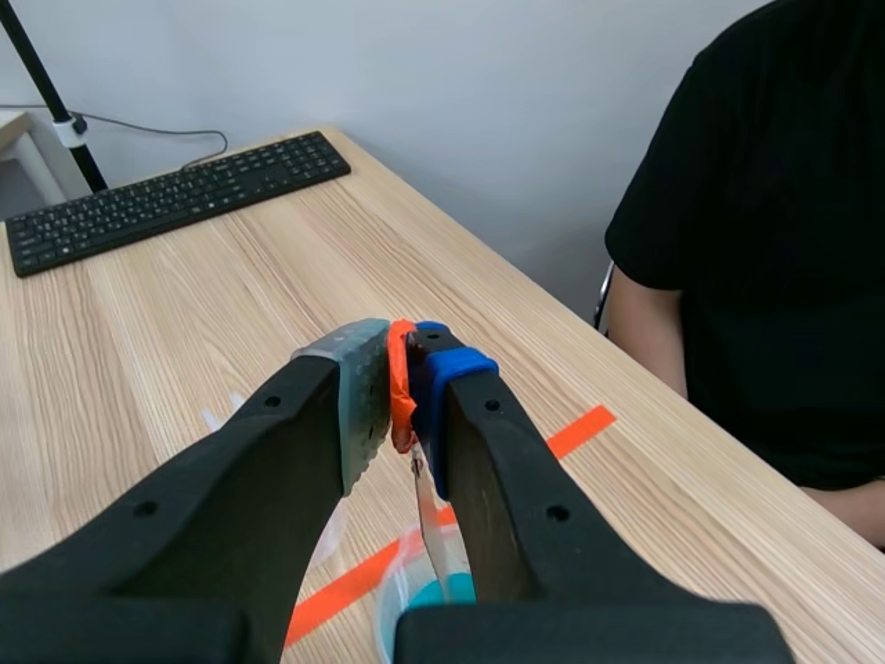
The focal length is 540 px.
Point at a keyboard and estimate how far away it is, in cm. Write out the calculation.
Position in the image: (168, 201)
Edges: (9, 250), (334, 148)
Size in pixels = sqrt((334 - 9)^2 + (250 - 148)^2) = 341 px
Actual size ≈ 41.6 cm
Depth = focal length * actual size / size in pixels = 540 * 41.6 / 341 = 65.9 cm
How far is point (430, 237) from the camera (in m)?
0.653
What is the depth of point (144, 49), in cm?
80.2
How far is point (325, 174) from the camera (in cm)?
74.0
